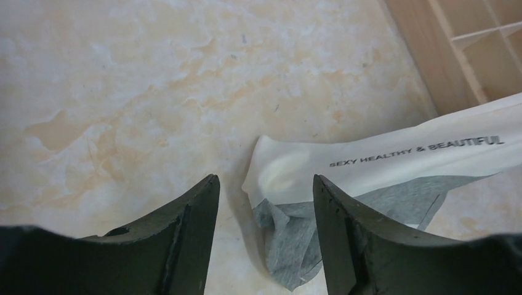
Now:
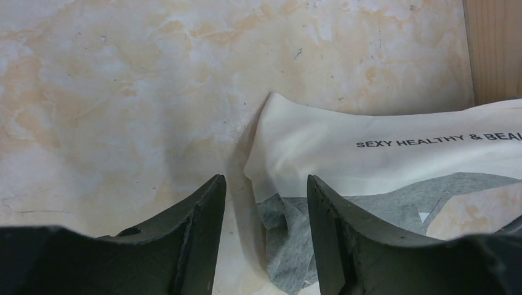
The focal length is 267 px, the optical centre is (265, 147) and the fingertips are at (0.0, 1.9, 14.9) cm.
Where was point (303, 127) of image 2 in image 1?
[286, 155]
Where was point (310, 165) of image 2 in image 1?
[293, 180]
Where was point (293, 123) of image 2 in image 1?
[276, 154]
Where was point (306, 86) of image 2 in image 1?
[285, 129]
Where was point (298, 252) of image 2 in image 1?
[291, 252]
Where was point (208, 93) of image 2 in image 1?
[215, 140]
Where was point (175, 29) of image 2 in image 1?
[192, 104]
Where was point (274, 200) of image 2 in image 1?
[264, 204]
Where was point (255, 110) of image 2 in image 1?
[248, 149]
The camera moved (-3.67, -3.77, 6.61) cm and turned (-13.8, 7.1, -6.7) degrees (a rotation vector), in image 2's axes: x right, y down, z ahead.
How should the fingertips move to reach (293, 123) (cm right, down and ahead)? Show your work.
Same point in image 1: (276, 154)
Lens distortion: small
Corrected for the turn = (276, 154) rotated by (13.8, -7.1, 6.7) degrees = (246, 88)
Parallax in x = 246 − 293 = -47 px
Pixels from centre = 246 − 265 = -19 px
Depth = (focal length × move right − pixels from centre × move ahead) / parallax = (267 × (-3.67) − (-19) × 6.61) / (-47) = (-979.89 − (-125.59)) / (-47) = -854.3 / (-47) = 18.2 cm
Right of the camera = (x − centre x) × depth / focal length = (293 − 265) × 18.2 / 267 = 1.9 cm
Down from the camera = (y − centre y) × depth / focal length = (123 − 147) × 18.2 / 267 = -1.6 cm
From the fingertips = (right, down, depth) − fingertips = (1.9, -1.6, 18.2) − (0.0, 1.9, 14.9) = (1.9, -3.5, 3.3) cm
Is that point where the fingertips would close? no
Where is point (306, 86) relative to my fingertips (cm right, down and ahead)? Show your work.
Same point in image 1: (285, 129)
Lens distortion: small
Corrected for the turn = (285, 129) rotated by (13.8, -7.1, 6.7) degrees = (258, 63)
Parallax in x = 258 − 306 = -48 px
Pixels from centre = 258 − 265 = -7 px
Depth = (focal length × move right − pixels from centre × move ahead) / parallax = (267 × (-3.67) − (-7) × 6.61) / (-48) = (-979.89 − (-46.27)) / (-48) = -933.62 / (-48) = 19.5 cm
Right of the camera = (x − centre x) × depth / focal length = (306 − 265) × 19.5 / 267 = 3.0 cm
Down from the camera = (y − centre y) × depth / focal length = (86 − 147) × 19.5 / 267 = -4.5 cm
From the fingertips = (right, down, depth) − fingertips = (3.0, -4.5, 19.5) − (0.0, 1.9, 14.9) = (3.0, -6.4, 4.6) cm
Is that point where the fingertips would close? no
